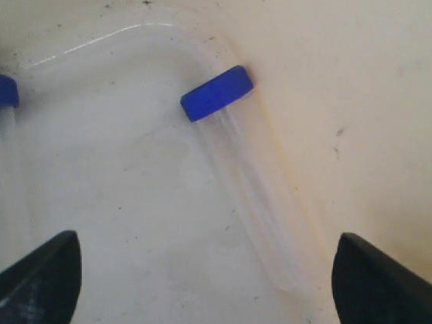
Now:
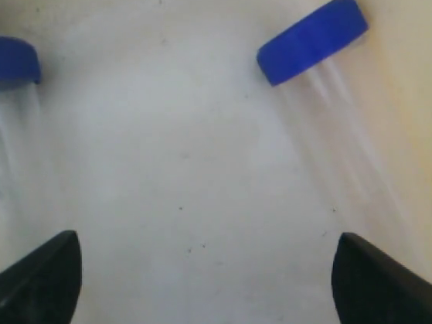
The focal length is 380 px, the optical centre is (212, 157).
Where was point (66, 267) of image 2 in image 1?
on the gripper
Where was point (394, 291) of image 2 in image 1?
on the gripper
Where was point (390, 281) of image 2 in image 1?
on the gripper
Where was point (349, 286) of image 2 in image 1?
on the gripper
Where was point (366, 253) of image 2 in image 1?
on the gripper
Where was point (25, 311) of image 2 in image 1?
on the gripper
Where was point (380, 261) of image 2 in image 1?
on the gripper
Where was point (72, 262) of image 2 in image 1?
on the gripper
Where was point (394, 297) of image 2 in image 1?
on the gripper
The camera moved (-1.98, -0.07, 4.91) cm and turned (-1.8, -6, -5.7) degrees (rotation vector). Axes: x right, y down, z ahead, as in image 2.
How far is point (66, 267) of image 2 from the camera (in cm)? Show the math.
In image 1: it moves with the camera, so can't triangulate
Depth ≈ 10.5 cm
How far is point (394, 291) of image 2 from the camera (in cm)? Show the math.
In image 1: it moves with the camera, so can't triangulate
Depth ≈ 8.7 cm
